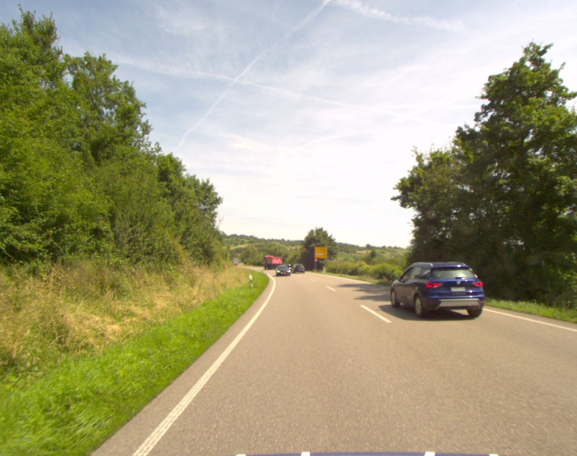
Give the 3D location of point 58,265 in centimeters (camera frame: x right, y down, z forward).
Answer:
(-665, 116, 1100)

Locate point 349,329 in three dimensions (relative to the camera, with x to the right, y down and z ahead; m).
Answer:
(1.55, 2.58, 8.98)

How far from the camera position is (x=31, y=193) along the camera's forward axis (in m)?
9.73

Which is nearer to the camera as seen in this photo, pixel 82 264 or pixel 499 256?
pixel 82 264

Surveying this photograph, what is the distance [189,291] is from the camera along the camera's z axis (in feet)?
53.7

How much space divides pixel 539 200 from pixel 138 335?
14.4m

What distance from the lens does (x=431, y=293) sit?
8.86m

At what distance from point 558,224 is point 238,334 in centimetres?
1269

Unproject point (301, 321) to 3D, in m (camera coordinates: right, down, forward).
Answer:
(0.42, 2.77, 10.56)

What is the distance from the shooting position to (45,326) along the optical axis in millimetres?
6352

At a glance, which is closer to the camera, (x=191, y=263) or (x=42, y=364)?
(x=42, y=364)

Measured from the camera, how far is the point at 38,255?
9.09 metres

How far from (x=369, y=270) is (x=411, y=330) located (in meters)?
30.7

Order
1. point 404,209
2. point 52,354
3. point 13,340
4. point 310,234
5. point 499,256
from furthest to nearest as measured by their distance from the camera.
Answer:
point 310,234, point 404,209, point 499,256, point 52,354, point 13,340

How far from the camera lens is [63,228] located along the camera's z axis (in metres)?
11.1

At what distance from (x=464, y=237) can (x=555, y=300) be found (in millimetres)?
6944

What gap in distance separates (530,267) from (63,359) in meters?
15.2

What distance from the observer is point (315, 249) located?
71913 millimetres

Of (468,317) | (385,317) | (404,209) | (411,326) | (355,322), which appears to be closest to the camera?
(468,317)

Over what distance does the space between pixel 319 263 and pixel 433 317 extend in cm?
6136

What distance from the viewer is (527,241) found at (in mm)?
13938

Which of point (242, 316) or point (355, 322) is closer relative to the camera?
point (355, 322)

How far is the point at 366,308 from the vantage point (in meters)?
13.0
